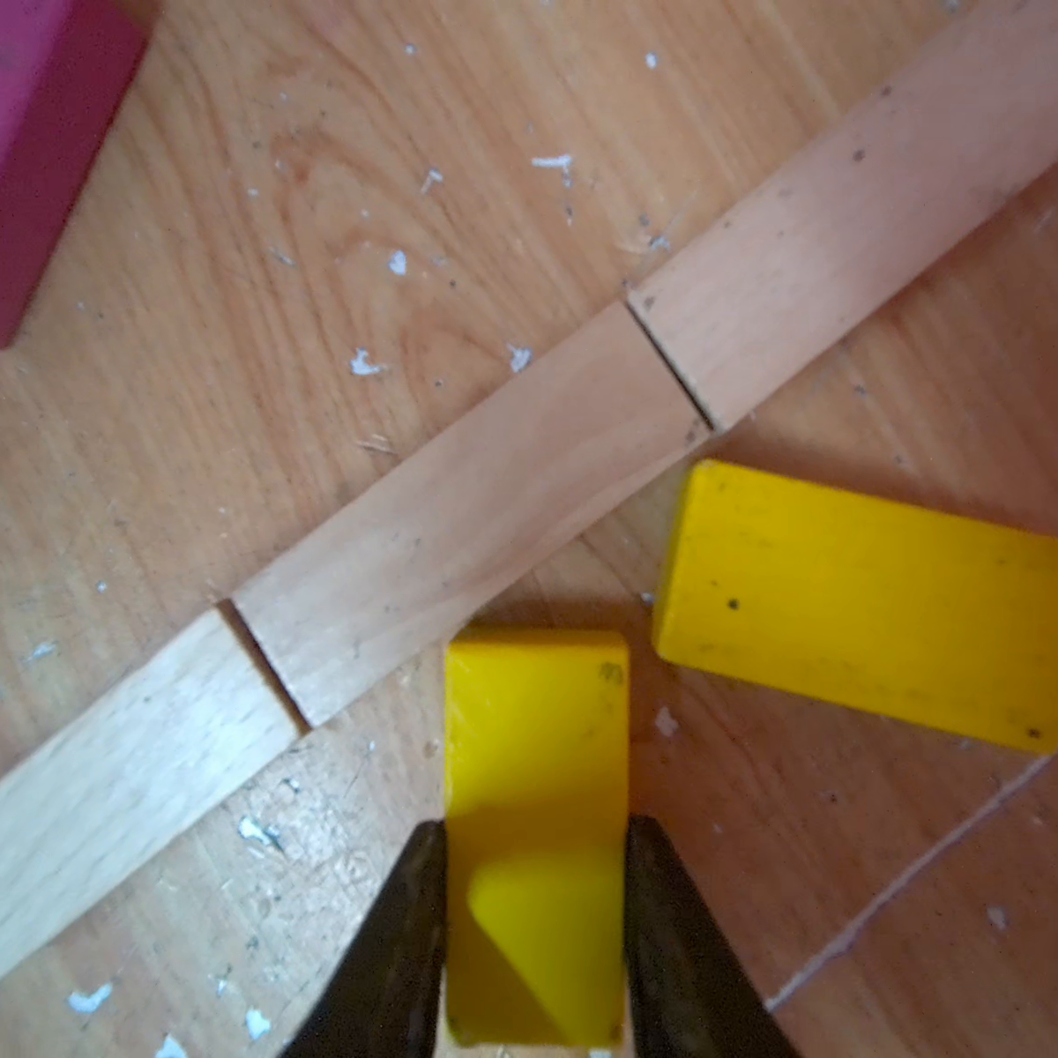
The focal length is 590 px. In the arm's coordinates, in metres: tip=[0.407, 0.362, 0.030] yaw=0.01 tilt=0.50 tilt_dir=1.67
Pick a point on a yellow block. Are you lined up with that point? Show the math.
Yellow block: pixel (533, 724)
Where the gripper would land: (541, 854)
Gap right in the picture ≈ 0.000 m
Gap up in the picture ≈ 0.022 m
Picture right, in the arm's axes = (cos(yaw), sin(yaw)) = (cos(0.01), sin(0.01)) = (1.000, 0.010)
Picture up, in the arm's axes = (-sin(yaw), cos(yaw)) = (-0.010, 1.000)
Move = gap right · picture right + gap up · picture up = 0.000 · (1.000, 0.010) + 0.022 · (-0.010, 1.000) = (0.000, 0.022) m
New position = tip + move = (0.407, 0.362) + (0.000, 0.022) = (0.407, 0.384) m
Length of the move = √(0.000² + 0.022²) = 0.022 m
Lined up (within 0.02 m)? 0.022 ≥ 0.02, so no
